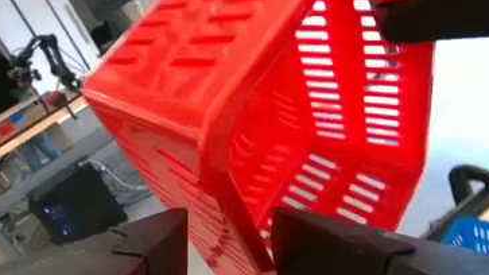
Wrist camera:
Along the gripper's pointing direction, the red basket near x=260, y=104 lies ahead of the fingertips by 126 mm.
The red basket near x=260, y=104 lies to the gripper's right.
